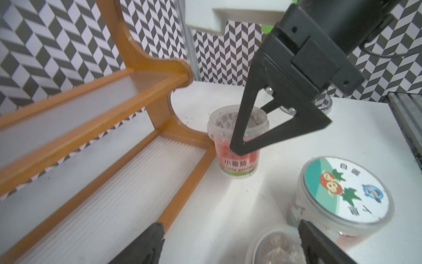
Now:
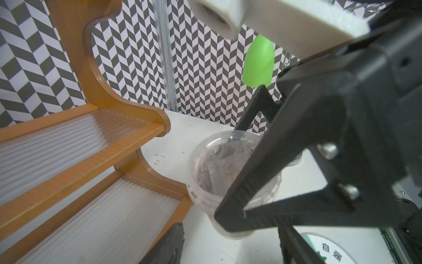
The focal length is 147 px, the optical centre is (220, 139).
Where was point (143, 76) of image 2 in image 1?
[167, 48]
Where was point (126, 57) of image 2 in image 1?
[150, 30]
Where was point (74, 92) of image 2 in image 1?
[115, 68]
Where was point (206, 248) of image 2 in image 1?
[232, 183]
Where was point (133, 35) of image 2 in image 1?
[153, 6]
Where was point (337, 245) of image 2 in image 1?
[356, 166]
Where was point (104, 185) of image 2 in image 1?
[147, 140]
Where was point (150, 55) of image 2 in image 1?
[170, 25]
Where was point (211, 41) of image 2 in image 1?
out of view
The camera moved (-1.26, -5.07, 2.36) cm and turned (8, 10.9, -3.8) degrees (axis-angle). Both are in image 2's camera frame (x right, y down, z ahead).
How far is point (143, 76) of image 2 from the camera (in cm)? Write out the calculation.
Same point in image 1: (167, 48)
Lens distortion: small, but non-square pixels can throw off triangulation
Depth ≈ 52.2 cm
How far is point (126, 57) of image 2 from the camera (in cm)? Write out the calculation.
Same point in image 1: (150, 30)
Lens distortion: small, but non-square pixels can throw off triangulation
Depth ≈ 46.0 cm
